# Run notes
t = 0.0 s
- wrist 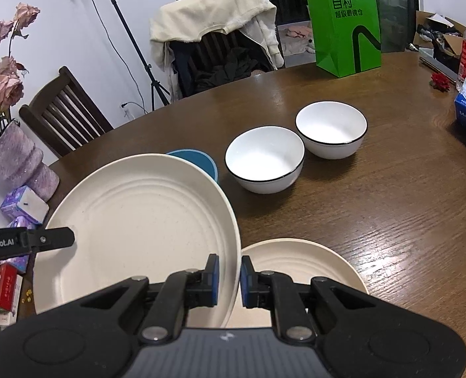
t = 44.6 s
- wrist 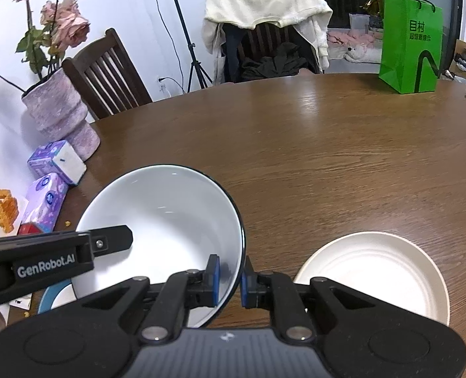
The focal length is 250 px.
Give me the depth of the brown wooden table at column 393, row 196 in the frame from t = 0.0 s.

0.308 m from the camera.

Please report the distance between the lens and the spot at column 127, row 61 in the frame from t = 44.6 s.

The depth is 0.941 m.

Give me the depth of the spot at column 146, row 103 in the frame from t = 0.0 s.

Depth: 1.679 m.

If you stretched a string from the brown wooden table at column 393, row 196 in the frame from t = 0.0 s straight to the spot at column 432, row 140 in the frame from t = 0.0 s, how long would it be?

Close to 0.184 m.

